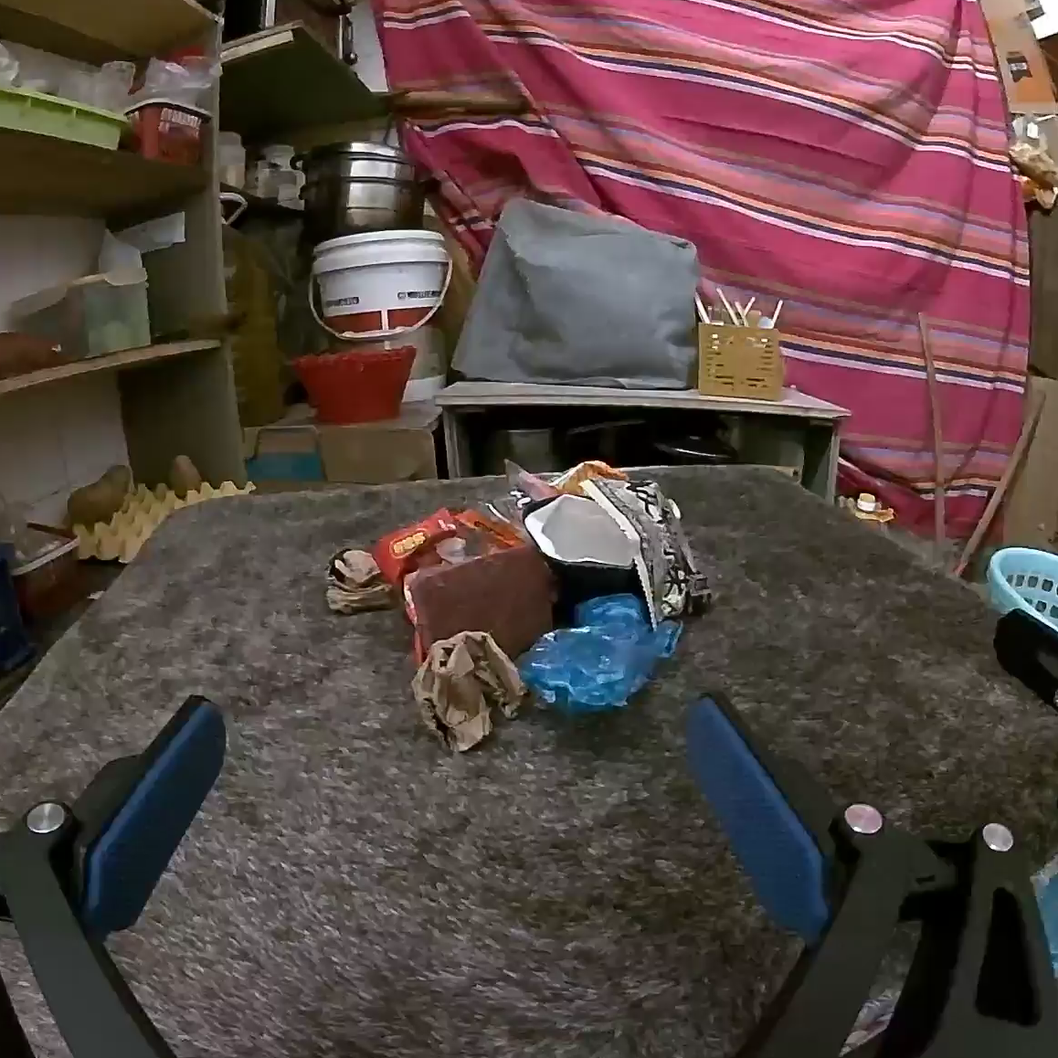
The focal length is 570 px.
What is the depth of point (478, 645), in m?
0.277
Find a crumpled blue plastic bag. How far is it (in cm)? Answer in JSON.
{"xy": [593, 650], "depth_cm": 23.7}
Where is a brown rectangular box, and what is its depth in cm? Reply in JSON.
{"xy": [479, 590], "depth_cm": 31.0}
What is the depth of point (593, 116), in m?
1.015
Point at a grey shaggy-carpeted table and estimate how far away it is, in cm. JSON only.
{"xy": [360, 874], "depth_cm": 19.0}
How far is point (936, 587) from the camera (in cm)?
32.6
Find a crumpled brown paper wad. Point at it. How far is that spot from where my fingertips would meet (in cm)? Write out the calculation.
Where the fingertips would meet: pixel (451, 691), depth ~ 13.1 cm
Crumpled brown paper wad: pixel (467, 686), depth ~ 26.0 cm
Forward = object depth - fingertip depth = 26.0 - 13.1 = 12.9 cm
Right of the fingertips ~ 0.7 cm
Down from the fingertips ~ 3.2 cm
Total distance = sqrt(forward**2 + right**2 + down**2) = sqrt(12.9**2 + 0.7**2 + 3.2**2) = 13.3 cm
